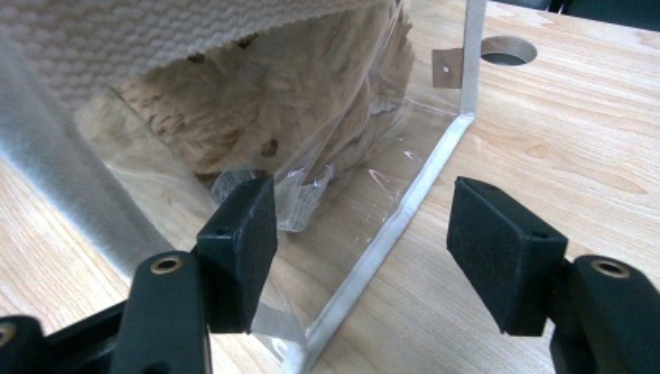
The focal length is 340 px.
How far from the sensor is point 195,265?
6.4cm

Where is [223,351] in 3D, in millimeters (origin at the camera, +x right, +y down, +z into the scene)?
(-51, 79, 161)

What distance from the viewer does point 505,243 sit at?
0.074 meters

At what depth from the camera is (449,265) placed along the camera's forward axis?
6.96 inches

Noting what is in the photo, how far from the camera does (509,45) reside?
1.001 feet

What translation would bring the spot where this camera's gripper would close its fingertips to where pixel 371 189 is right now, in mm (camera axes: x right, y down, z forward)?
(17, -5, 100)

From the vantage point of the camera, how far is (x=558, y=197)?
0.195 m

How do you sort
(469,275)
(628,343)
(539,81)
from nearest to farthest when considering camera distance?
(628,343)
(469,275)
(539,81)

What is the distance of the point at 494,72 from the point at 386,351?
0.234m

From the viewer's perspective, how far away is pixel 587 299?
58 millimetres

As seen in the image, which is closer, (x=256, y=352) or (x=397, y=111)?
(x=256, y=352)

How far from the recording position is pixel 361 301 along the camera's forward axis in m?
0.169

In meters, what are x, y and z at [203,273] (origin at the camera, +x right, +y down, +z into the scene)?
(-0.026, 0.018, 0.069)

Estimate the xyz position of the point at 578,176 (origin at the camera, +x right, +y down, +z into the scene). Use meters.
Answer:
(0.151, -0.006, 0.203)

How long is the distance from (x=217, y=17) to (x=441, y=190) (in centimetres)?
17.0

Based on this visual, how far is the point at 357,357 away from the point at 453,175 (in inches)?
4.84

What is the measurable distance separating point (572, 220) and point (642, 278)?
0.482 feet

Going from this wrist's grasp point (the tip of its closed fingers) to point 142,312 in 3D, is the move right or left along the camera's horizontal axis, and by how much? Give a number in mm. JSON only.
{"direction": "left", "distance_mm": 38}

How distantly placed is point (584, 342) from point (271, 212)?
0.250 feet

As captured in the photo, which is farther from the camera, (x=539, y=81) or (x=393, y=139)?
(x=539, y=81)

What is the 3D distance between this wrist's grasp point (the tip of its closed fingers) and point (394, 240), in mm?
84

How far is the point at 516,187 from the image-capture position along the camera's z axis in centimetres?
20.2

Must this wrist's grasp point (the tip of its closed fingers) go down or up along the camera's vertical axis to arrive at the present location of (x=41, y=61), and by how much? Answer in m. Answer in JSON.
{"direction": "up", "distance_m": 0.025}

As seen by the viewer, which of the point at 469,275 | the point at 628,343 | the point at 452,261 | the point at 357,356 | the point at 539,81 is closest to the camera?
the point at 628,343

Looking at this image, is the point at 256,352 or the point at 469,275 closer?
the point at 469,275

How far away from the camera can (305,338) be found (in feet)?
0.525

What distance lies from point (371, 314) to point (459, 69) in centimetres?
16.2
